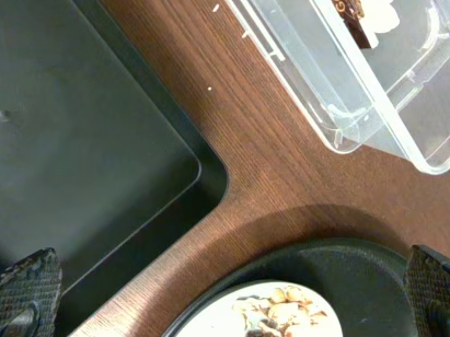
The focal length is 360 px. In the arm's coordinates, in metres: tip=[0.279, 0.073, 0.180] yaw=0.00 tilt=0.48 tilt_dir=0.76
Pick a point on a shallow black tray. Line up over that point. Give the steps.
Shallow black tray: at (49, 154)
Going straight down, the gripper lands at: (147, 153)
Gap right in the picture ~ -0.068 m
Gap up in the picture ~ 0.003 m
Picture right, in the arm's axes = (cos(yaw), sin(yaw)) = (cos(0.00), sin(0.00)) = (1.000, 0.000)
Picture up, in the arm's axes = (-sin(yaw), cos(yaw)) = (0.000, 1.000)
Move = gap right * picture right + gap up * picture up = -0.068 * (1.000, 0.000) + 0.003 * (0.000, 1.000) = (-0.068, 0.003) m
Target = tip + move = (0.279, 0.073) + (-0.068, 0.003) = (0.211, 0.076) m
Length of the move = sqrt((-0.068)**2 + 0.003**2) = 0.068 m
Lined up before the move (within 0.02 m)? 0.068 >= 0.02, so no
